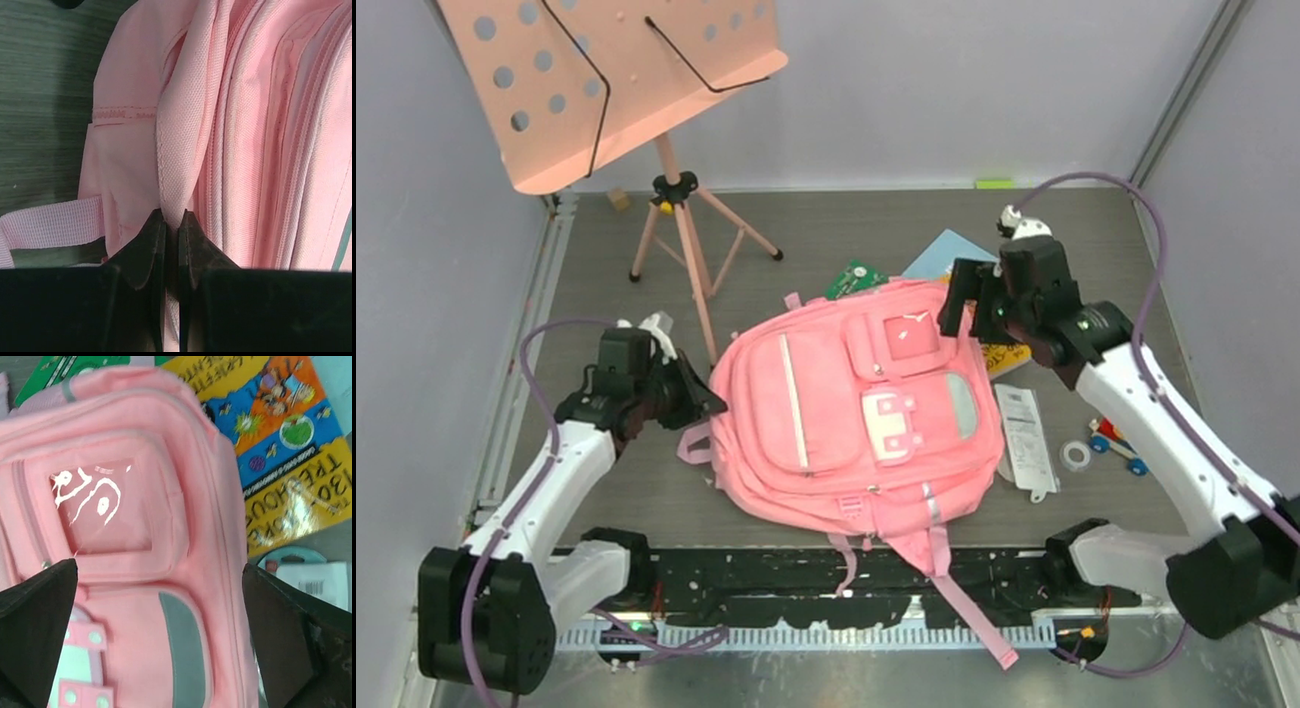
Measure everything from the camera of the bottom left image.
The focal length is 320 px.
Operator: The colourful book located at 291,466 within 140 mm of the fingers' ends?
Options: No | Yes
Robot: No
